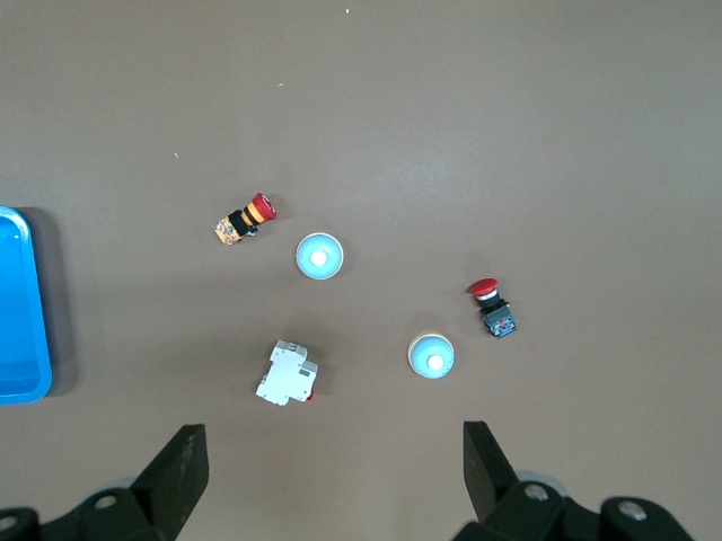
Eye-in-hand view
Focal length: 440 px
Q1. Give the depth of the bells at pixel [318, 257] relative to the camera.
A1. ~563 millimetres.

Q2. Work out how far the surface at [458, 434] is from the camera's viewpoint.
A2. ~639 millimetres.

Q3. What depth does the camera see the surface at [511, 462] at?
A3. ~647 millimetres.

Q4. Say the depth of the surface at [476, 193].
A4. ~595 millimetres.

Q5. What distance separates the bells at pixel [318, 257] from the surface at [644, 207]?
A5. ~458 millimetres.

Q6. Distance of the surface at [644, 207] from the lens?
A6. ~604 millimetres.

Q7. The surface at [422, 349] — depth?
A7. ~597 millimetres.

